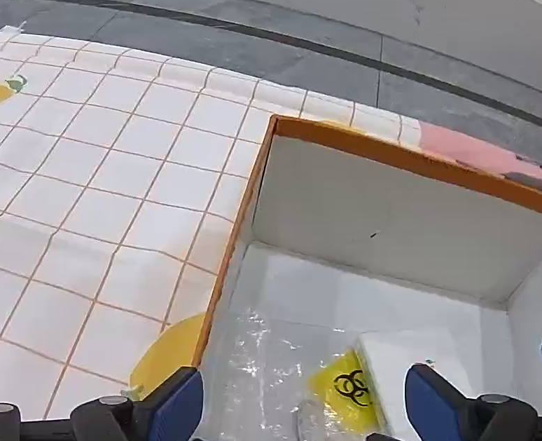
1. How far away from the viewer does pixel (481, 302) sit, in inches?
14.5 inches
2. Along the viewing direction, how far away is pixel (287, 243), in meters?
0.365 meters
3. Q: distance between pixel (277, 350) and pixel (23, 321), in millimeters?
161 millimeters
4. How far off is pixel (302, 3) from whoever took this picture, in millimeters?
1538 millimeters
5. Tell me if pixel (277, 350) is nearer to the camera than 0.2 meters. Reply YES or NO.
NO
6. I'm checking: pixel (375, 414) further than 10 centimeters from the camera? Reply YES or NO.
YES
